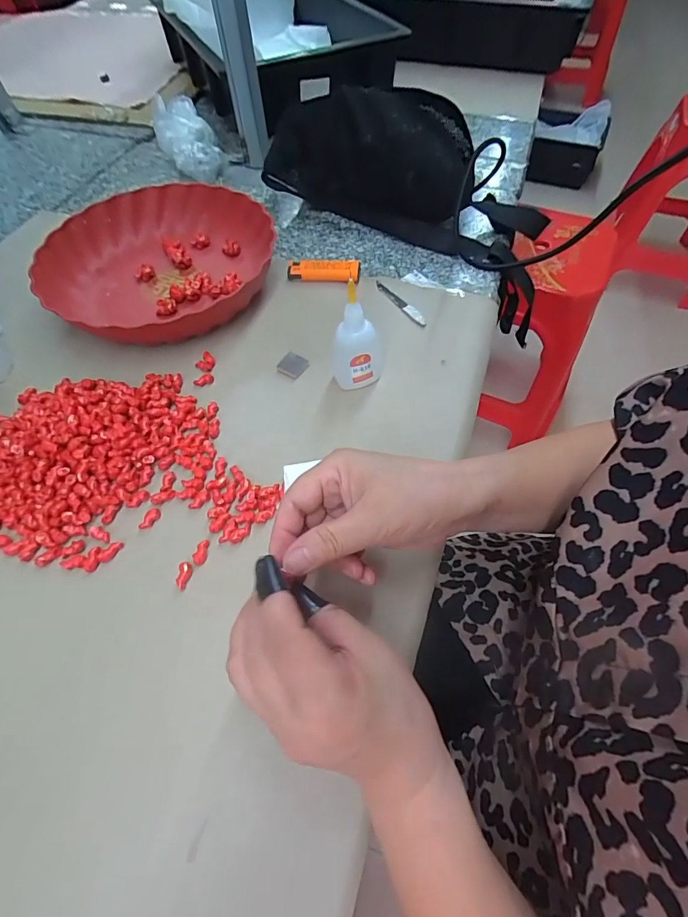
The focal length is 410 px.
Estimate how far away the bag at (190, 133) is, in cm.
57.3
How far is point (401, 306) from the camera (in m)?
0.430
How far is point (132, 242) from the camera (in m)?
0.420
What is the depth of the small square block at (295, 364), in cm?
39.0
